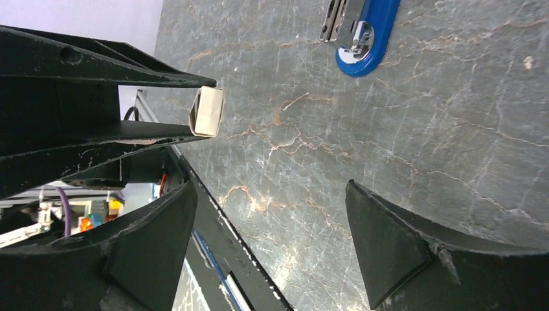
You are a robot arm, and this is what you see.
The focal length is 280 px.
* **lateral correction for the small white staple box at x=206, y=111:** 3.9 centimetres to the left
